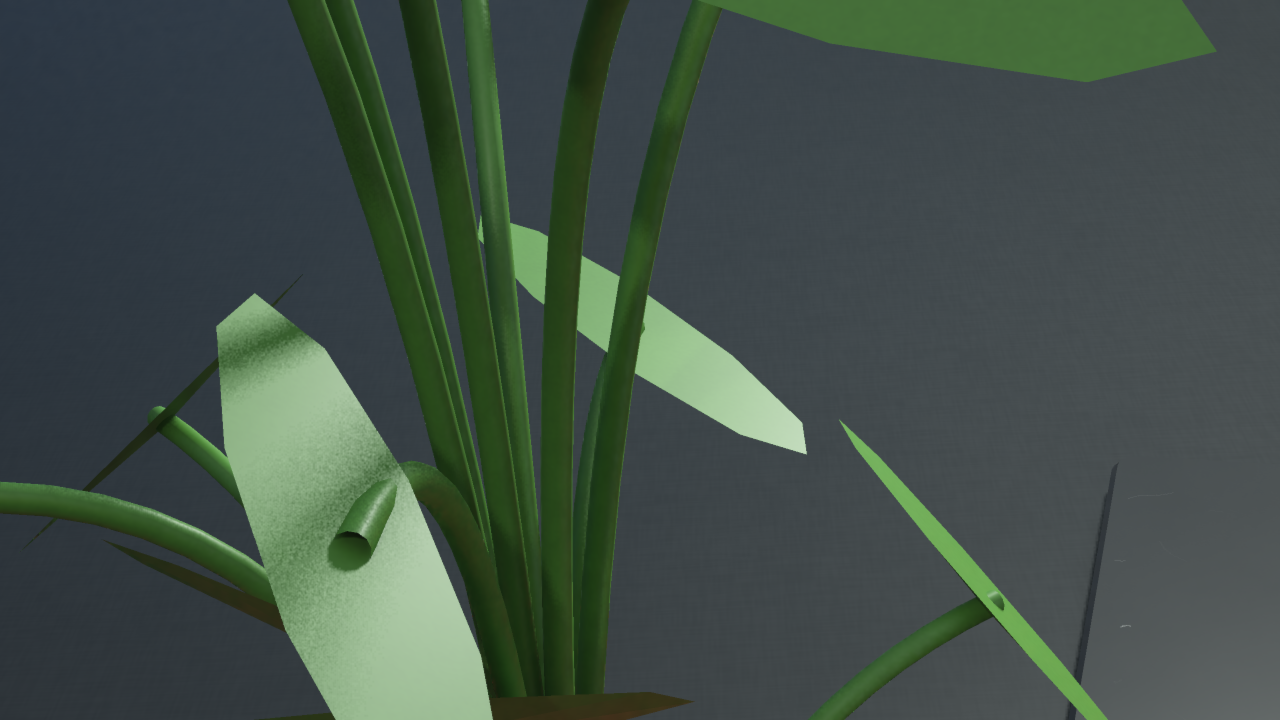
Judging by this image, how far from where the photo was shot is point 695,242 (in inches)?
42.08

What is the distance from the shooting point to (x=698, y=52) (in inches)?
11.94

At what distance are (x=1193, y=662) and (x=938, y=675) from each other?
0.249ft

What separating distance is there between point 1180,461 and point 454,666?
2.077 ft

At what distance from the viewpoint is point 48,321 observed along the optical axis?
103.2 cm

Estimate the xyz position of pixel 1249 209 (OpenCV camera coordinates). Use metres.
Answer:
(0.269, -0.066, 1.063)

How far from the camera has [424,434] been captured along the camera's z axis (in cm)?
90.5

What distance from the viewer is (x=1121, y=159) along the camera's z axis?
113.2cm

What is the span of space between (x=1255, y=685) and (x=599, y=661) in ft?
1.330

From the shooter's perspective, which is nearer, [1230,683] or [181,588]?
[1230,683]

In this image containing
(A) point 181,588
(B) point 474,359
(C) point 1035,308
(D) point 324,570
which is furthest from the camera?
(C) point 1035,308

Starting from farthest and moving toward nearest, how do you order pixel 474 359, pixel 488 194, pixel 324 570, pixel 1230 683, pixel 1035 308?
pixel 1035 308 → pixel 1230 683 → pixel 488 194 → pixel 474 359 → pixel 324 570

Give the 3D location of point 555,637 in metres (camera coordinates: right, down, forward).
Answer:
(-0.011, 0.036, 0.312)

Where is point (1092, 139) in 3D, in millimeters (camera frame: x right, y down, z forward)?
(218, -106, 1160)

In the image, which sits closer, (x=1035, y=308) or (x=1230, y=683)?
(x=1230, y=683)

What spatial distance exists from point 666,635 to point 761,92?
0.553 meters

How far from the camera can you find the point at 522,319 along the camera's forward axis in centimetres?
100.1

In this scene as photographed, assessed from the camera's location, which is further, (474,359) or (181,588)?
(181,588)

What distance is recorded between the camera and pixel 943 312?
980mm

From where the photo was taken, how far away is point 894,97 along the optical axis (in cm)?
123.8

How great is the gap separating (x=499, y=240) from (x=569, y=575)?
55 mm

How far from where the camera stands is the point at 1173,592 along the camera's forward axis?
740 millimetres

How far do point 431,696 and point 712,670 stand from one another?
530mm
